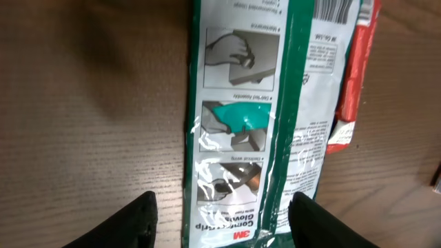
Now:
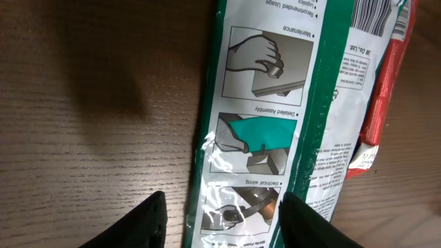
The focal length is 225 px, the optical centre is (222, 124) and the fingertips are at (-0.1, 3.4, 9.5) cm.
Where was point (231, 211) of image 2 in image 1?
[221, 184]
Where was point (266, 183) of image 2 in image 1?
[249, 159]
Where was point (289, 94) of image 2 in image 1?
[262, 81]
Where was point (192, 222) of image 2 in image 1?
[189, 195]
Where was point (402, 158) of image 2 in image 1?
[383, 132]
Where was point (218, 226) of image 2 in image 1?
[211, 198]
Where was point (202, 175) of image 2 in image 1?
[193, 154]
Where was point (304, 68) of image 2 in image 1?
[273, 58]
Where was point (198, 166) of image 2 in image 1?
[189, 147]
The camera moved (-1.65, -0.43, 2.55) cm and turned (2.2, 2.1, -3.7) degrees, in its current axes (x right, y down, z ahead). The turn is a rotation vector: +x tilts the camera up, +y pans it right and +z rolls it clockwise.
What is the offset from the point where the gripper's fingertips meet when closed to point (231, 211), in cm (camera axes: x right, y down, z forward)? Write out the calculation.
In image 1: (221, 184)
Lens distortion: small
Without the rotation = (221, 184) rotated by (-2.2, -2.1, 3.7) degrees = (208, 193)
Parallax in x = 208 - 231 = -23 px
Pixels from centre = 208 - 222 = -14 px
Depth = (focal length × move right - pixels from centre × move ahead) / parallax = (225 × (-1.65) - (-14) × 2.55) / (-23) = (-371.25 - (-35.7)) / (-23) = -335.55 / (-23) = 14.6 cm
Right of the camera = (x - centre x) × depth / focal length = (231 - 222) × 14.6 / 225 = 0.6 cm
Down from the camera = (y - centre y) × depth / focal length = (211 - 124) × 14.6 / 225 = 5.6 cm
From the fingertips = (right, down, depth) - fingertips = (0.6, 5.6, 14.6) - (-0.1, 3.4, 9.5) = (0.7, 2.2, 5.1) cm
Would the fingertips close on that exact spot? no
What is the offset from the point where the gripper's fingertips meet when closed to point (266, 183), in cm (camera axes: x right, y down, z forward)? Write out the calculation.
In image 1: (249, 159)
Lens distortion: small
Without the rotation = (249, 159) rotated by (-2.2, -2.1, 3.7) degrees = (238, 169)
Parallax in x = 238 - 266 = -28 px
Pixels from centre = 238 - 222 = 16 px
Depth = (focal length × move right - pixels from centre × move ahead) / parallax = (225 × (-1.65) - 16 × 2.55) / (-28) = (-371.25 - 40.8) / (-28) = -412.05 / (-28) = 14.7 cm
Right of the camera = (x - centre x) × depth / focal length = (266 - 222) × 14.7 / 225 = 2.9 cm
Down from the camera = (y - centre y) × depth / focal length = (183 - 124) × 14.7 / 225 = 3.9 cm
From the fingertips = (right, down, depth) - fingertips = (2.9, 3.9, 14.7) - (-0.1, 3.4, 9.5) = (3.0, 0.5, 5.2) cm
Would the fingertips close on that exact spot? no
